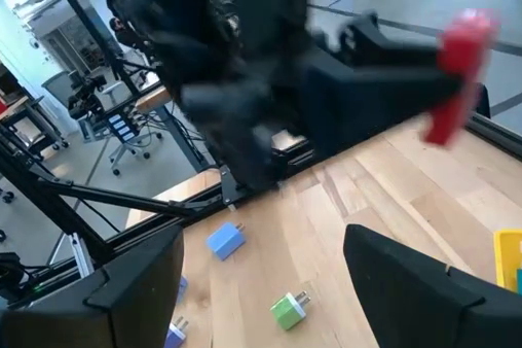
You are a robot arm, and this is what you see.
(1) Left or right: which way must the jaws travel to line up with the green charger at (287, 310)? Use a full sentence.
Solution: To center on the green charger at (287, 310), the arm must translate right.
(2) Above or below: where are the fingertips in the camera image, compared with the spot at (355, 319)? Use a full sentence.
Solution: The fingertips appear above the spot at (355, 319) in the camera image.
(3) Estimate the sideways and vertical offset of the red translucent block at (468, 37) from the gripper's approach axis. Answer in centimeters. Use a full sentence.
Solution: The sideways and vertical offset from the gripper's axis to the red translucent block at (468, 37) is 9.2 centimeters right and 6.5 centimeters up.
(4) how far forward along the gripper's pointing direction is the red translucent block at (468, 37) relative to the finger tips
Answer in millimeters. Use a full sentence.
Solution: To be level with the red translucent block at (468, 37), the gripper must still advance 65 millimeters.
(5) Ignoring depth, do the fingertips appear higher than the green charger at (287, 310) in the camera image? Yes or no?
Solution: Yes.
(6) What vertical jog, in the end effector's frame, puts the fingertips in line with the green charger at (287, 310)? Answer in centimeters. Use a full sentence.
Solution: The TCP, moving up or down in gripper coordinates to center on the green charger at (287, 310), needs to go 23.4 centimeters down.
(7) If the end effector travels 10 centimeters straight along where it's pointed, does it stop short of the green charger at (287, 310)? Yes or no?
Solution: yes
